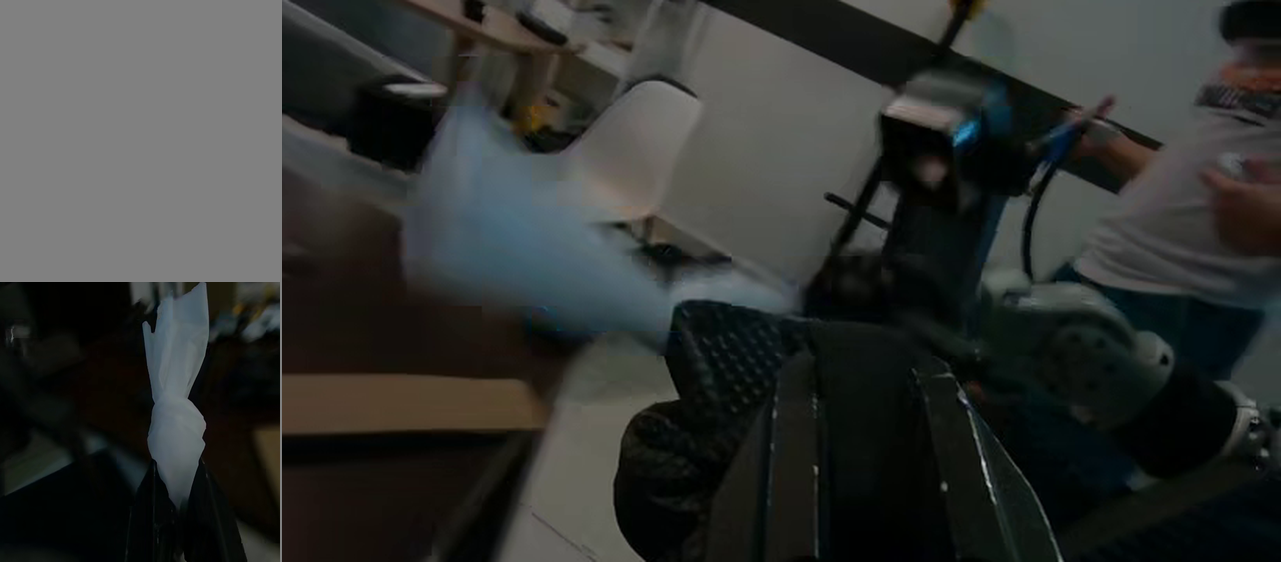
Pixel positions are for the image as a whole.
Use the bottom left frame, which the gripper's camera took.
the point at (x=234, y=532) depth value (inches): 2.5
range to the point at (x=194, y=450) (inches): 3.0
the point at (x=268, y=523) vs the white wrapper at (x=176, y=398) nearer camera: white wrapper at (x=176, y=398)
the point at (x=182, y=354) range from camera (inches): 4.0
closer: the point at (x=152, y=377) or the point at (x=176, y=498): point at (x=176, y=498)
